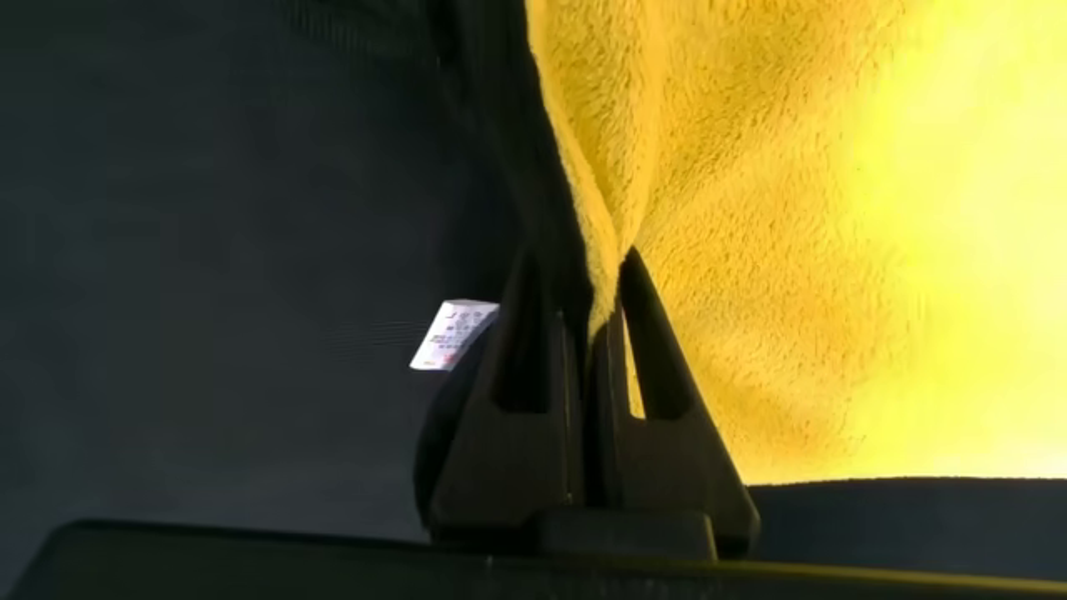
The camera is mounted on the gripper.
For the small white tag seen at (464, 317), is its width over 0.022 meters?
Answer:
no
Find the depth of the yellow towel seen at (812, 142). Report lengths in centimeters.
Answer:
12.5 centimeters
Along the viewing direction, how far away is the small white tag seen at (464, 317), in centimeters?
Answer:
13.7 centimeters
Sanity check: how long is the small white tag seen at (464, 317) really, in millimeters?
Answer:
21 millimeters
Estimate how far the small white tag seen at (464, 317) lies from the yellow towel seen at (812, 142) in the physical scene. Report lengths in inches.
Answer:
3.7 inches
